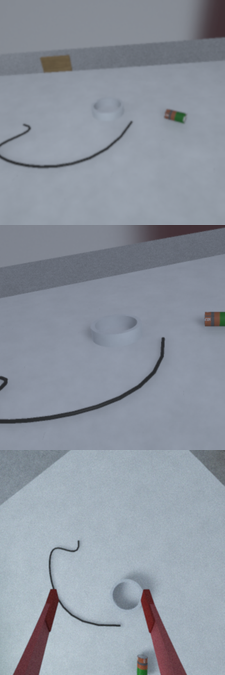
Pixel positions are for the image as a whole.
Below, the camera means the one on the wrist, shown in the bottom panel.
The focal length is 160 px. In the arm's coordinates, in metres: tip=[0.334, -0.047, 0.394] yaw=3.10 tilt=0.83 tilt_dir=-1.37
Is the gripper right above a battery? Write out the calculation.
Battery: at (142, 667)
Going straight down, the gripper lands at: (125, 591)
Gap right in the picture ≈ 0.040 m
Gap up in the picture ≈ -0.186 m
Picture right, in the arm's axes = (cos(yaw), sin(yaw)) = (cos(3.10), sin(3.10)) = (-0.999, 0.042)
Picture up, in the arm's axes = (-sin(yaw), cos(yaw)) = (-0.042, -0.999)
Move = gap right × picture right + gap up × picture up = 0.040 × (-0.999, 0.042) + (-0.186) × (-0.042, -0.999) = (-0.032, 0.187) m
New position = tip + move = (0.334, -0.047) + (-0.032, 0.187) = (0.302, 0.140) m
Length of the move = √((-0.032)² + 0.187²) = 0.190 m
Lined up (within 0.02 m)? 0.190 ≥ 0.02, so no
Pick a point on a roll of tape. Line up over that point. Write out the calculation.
Roll of tape: at (113, 598)
Going straight down, the gripper lands at: (125, 591)
Gap right in the picture ≈ -0.033 m
Gap up in the picture ≈ -0.019 m
Picture right, in the arm's axes = (cos(yaw), sin(yaw)) = (cos(3.10), sin(3.10)) = (-0.999, 0.042)
Picture up, in the arm's axes = (-sin(yaw), cos(yaw)) = (-0.042, -0.999)
Move = gap right × picture right + gap up × picture up = -0.033 × (-0.999, 0.042) + (-0.019) × (-0.042, -0.999) = (0.034, 0.018) m
New position = tip + move = (0.334, -0.047) + (0.034, 0.018) = (0.368, -0.029) m
Length of the move = √(0.034² + 0.018²) = 0.038 m
Lined up before moving (within 0.02 m)? 0.038 ≥ 0.02, so no
